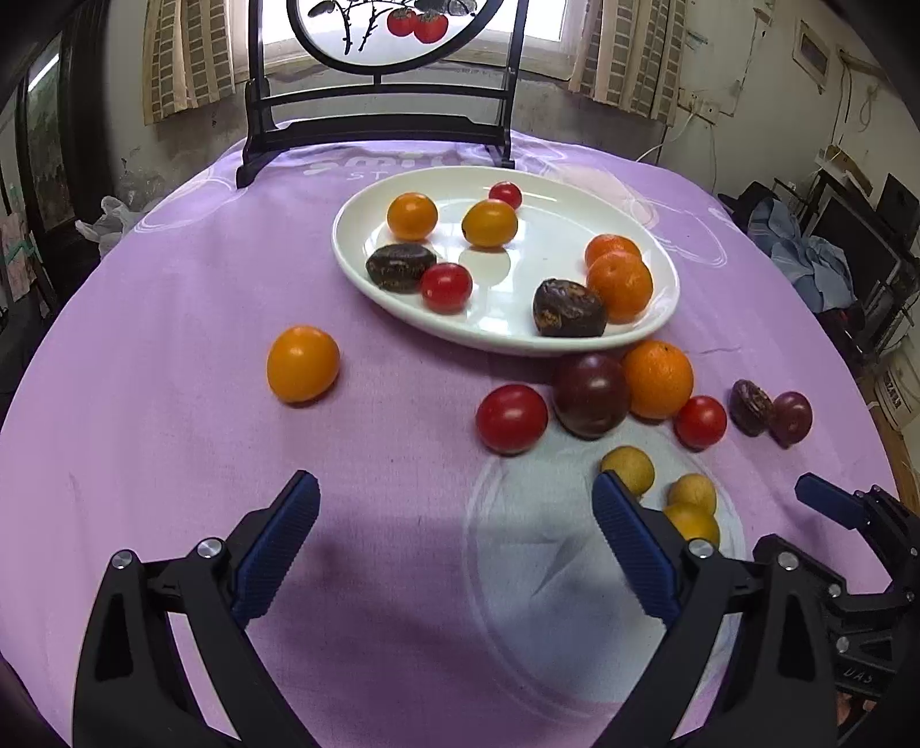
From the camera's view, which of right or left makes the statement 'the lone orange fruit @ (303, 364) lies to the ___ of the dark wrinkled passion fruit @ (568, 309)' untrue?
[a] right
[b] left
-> [a]
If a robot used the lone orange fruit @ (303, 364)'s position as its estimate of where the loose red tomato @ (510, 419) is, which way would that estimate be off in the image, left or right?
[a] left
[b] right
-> [a]
